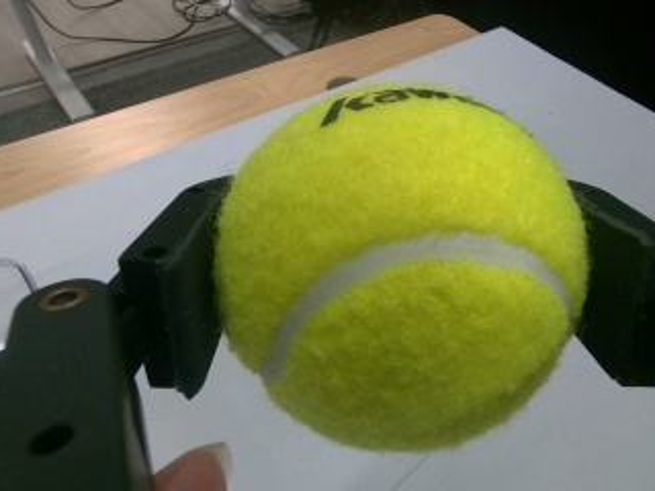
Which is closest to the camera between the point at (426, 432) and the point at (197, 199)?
The point at (426, 432)

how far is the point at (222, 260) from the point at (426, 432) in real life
4.8 centimetres

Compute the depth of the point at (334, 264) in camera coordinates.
6.8 centimetres

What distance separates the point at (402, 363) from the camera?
6.8 centimetres

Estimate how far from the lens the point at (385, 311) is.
6.6 centimetres

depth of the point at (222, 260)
8.6 centimetres

